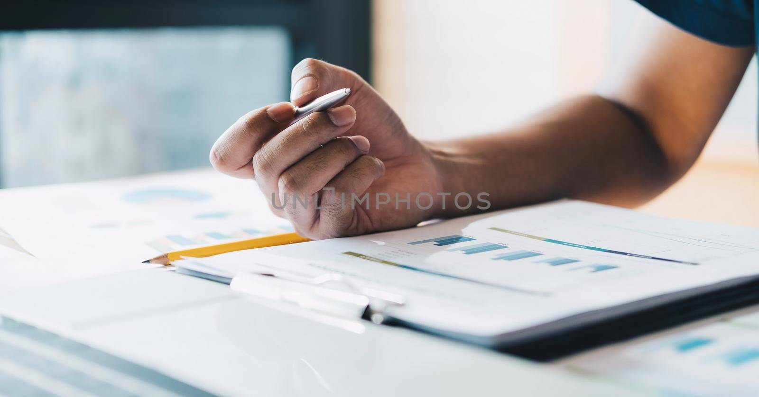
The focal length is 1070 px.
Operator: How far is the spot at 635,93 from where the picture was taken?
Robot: roughly 747 mm
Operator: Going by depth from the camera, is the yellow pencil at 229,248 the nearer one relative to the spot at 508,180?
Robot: yes
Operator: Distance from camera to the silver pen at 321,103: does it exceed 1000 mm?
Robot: no
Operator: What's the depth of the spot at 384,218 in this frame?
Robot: roughly 578 mm
